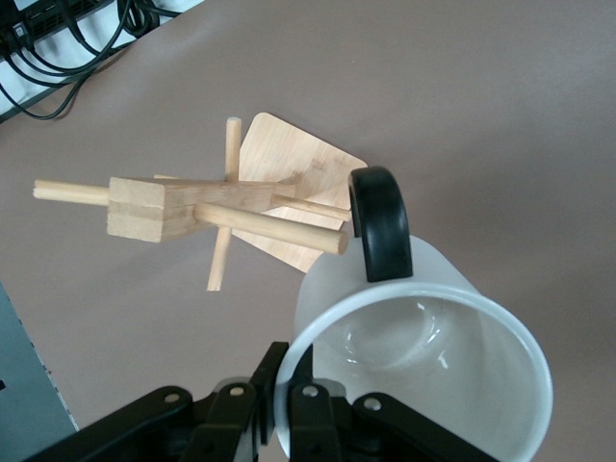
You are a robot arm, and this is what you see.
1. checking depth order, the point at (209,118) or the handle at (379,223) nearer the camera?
handle at (379,223)
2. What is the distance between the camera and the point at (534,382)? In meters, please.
0.131
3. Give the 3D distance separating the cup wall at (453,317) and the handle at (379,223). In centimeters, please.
9.5
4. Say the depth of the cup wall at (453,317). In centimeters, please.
19.0
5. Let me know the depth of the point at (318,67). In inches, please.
18.4
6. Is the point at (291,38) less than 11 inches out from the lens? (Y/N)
N
